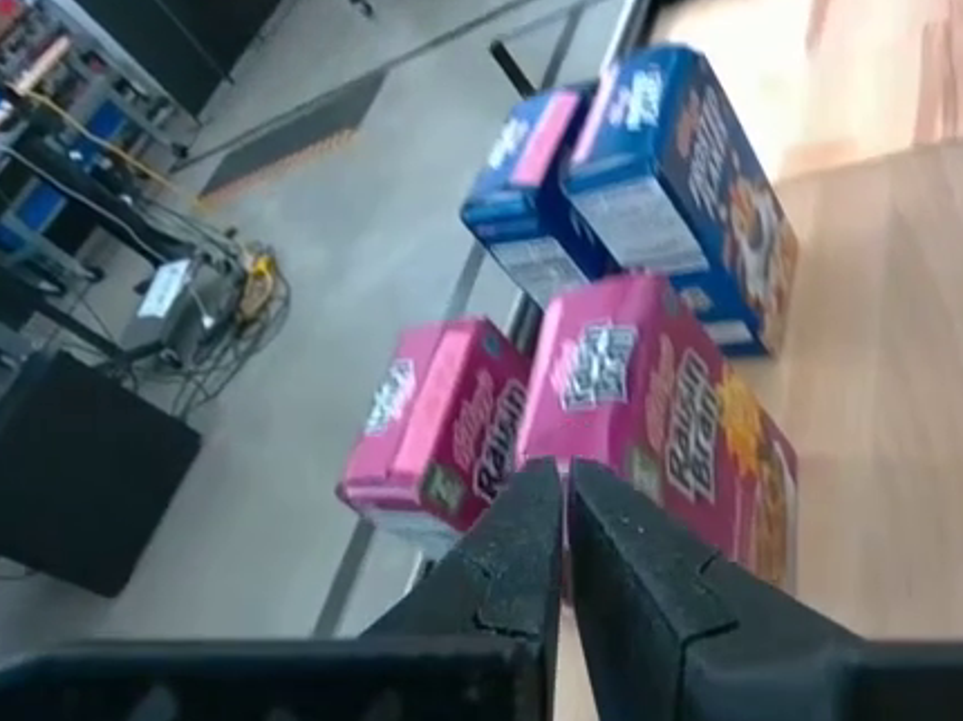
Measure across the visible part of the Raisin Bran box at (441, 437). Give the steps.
True size ≈ 7.8 cm
Edges: (399, 531), (492, 325)
Size in the image = √((492 − 399)² + (531 − 325)²) = 226 px
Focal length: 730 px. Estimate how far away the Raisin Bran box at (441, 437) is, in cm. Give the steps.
Depth = focal length × true size ÷ size in the image = 730 × 7.8 ÷ 226 = 25.2 cm
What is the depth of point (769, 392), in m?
0.315
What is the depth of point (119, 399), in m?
2.354
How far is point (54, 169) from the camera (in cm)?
298.4
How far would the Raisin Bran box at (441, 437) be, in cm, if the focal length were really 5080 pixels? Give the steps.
Depth = focal length × true size ÷ size in the image = 5080 × 7.8 ÷ 226 = 175.3 cm
